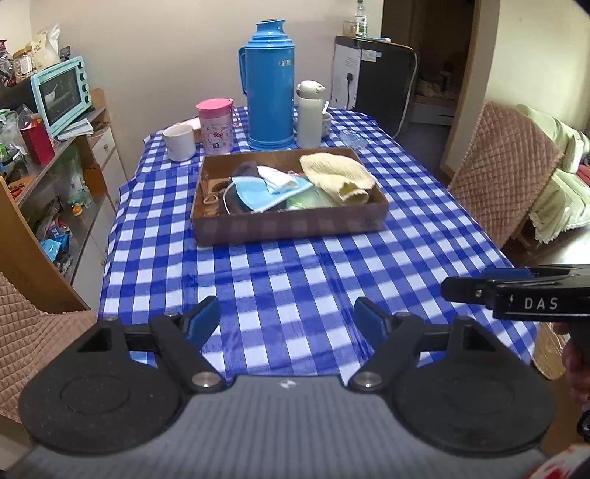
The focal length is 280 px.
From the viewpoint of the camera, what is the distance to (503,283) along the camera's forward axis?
0.12 m

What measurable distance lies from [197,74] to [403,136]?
2.36m

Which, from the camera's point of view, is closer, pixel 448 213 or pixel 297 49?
pixel 448 213

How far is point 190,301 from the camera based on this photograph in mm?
381

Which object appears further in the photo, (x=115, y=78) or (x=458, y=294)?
(x=115, y=78)

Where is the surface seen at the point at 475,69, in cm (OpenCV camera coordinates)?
(146.4, -127.7, 146.6)

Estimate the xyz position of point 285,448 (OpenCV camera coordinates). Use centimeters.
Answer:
(0.0, 4.0, 4.0)

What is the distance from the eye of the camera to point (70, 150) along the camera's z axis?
0.88 m

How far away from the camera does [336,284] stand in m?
0.41

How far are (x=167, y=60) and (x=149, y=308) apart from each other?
4.029 ft

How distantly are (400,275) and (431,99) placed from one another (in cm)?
337.7

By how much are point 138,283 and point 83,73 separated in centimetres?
122.4

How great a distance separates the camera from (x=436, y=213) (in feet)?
1.78

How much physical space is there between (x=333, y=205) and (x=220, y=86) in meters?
1.10

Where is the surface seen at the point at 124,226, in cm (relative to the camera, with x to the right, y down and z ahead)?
(-33.3, -1.4, 49.2)

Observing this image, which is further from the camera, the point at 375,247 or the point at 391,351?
the point at 375,247

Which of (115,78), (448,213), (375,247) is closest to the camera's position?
(375,247)

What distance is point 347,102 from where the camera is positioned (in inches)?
46.93

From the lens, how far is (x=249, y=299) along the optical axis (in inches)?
15.34

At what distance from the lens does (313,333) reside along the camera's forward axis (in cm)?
35.2

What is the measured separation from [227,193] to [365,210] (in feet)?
0.78

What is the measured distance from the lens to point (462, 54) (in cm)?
260.6

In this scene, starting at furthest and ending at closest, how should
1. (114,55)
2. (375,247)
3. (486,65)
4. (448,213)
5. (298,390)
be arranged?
(486,65)
(114,55)
(448,213)
(375,247)
(298,390)
